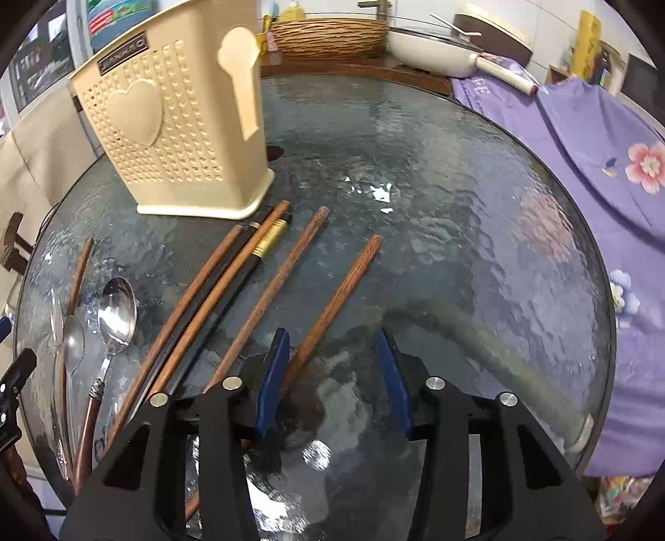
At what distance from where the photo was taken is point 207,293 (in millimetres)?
139

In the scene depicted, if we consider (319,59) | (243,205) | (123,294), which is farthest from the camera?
(319,59)

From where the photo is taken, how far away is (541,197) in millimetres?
214

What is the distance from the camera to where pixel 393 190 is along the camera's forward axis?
0.200 meters

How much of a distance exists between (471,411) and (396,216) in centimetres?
14.7

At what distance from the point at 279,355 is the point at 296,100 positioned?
0.384 m

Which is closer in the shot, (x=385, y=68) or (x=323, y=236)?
(x=323, y=236)

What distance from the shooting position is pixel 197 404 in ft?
0.210

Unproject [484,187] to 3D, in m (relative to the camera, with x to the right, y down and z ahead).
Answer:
(0.150, -0.081, 0.212)

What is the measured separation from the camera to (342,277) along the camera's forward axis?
0.502ft

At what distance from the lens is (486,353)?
0.407ft

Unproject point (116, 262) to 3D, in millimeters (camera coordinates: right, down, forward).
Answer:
(-183, -5, 159)

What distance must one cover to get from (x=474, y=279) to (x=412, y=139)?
18.7 centimetres

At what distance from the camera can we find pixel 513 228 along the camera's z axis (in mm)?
181

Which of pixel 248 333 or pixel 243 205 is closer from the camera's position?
pixel 248 333

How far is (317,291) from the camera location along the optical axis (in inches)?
5.81

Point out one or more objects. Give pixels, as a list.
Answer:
- wicker basket [328,37]
- pan [432,50]
- purple floral cloth [602,166]

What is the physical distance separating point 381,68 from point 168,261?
0.677 metres
